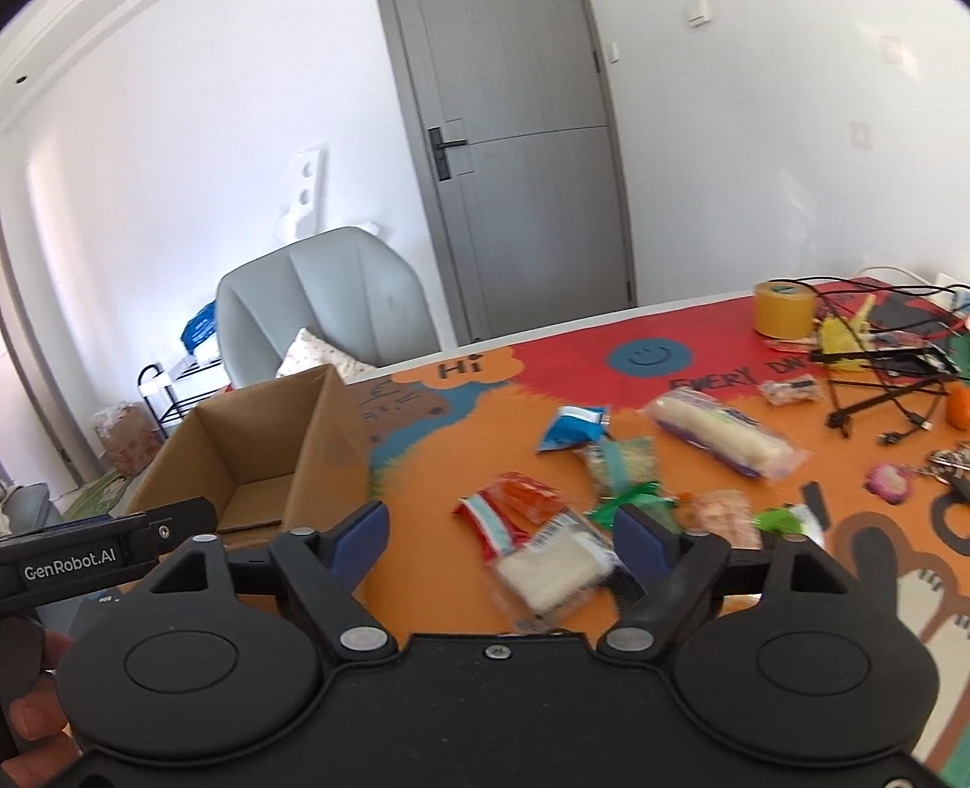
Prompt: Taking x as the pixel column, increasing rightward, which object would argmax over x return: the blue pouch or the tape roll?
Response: the tape roll

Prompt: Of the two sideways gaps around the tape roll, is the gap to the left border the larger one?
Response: yes

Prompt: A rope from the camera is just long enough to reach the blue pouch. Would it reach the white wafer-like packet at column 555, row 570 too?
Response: yes

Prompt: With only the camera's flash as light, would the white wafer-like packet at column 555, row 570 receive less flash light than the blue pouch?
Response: no

